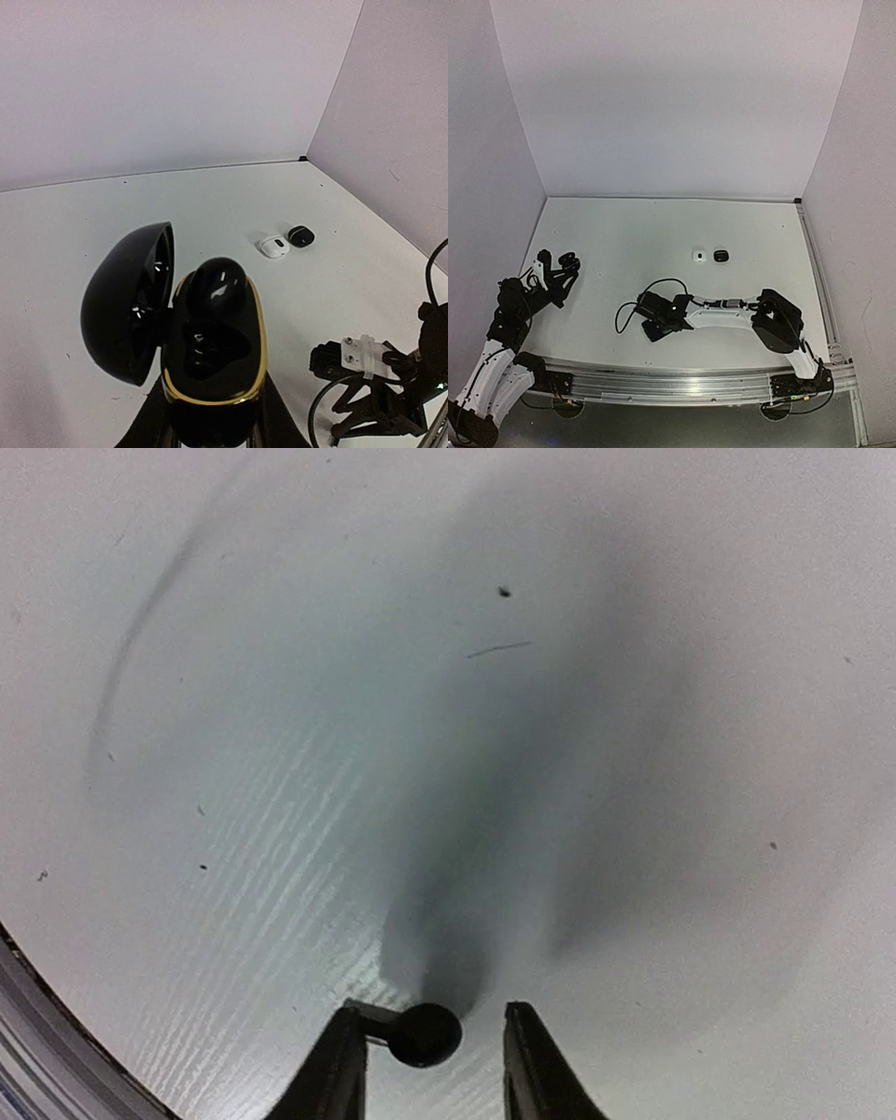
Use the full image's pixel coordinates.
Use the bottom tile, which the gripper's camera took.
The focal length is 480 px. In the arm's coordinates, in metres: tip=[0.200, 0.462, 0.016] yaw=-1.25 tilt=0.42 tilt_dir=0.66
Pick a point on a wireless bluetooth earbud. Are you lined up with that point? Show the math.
Wireless bluetooth earbud: pixel (424, 1033)
Where the gripper would land: (443, 998)
Error right in the picture ≈ -0.004 m
Error up in the picture ≈ -0.008 m
Picture right, in the arm's axes = (cos(yaw), sin(yaw)) = (cos(-1.25), sin(-1.25)) = (0.315, -0.949)
Picture up, in the arm's axes = (-sin(yaw), cos(yaw)) = (0.949, 0.315)
Move = error right × picture right + error up × picture up = -0.004 × (0.315, -0.949) + (-0.008) × (0.949, 0.315) = (-0.009, 0.001) m
New position = tip + move = (0.200, 0.462) + (-0.009, 0.001) = (0.191, 0.463) m
Length of the move = √((-0.009)² + 0.001²) = 0.009 m
Lined up (within 0.02 m)? 0.009 < 0.02, so yes
